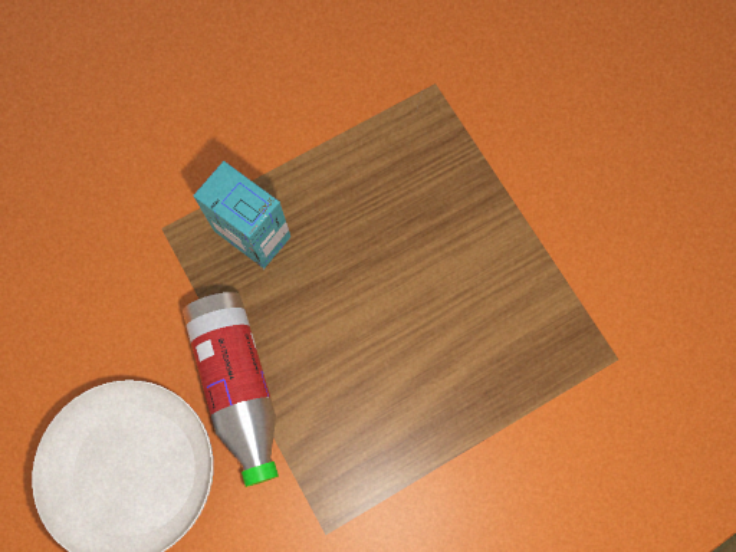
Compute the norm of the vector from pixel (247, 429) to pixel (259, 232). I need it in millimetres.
169
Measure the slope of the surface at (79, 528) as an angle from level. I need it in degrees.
43
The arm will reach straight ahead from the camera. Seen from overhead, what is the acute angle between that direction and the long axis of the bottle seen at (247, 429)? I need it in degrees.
17
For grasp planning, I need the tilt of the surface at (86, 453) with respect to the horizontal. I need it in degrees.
1
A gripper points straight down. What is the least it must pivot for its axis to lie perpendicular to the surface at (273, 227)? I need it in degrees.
90
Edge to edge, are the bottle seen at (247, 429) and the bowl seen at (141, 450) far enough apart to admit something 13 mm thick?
nope
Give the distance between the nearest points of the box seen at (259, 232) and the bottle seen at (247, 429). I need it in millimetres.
37
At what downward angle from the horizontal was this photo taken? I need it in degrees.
75
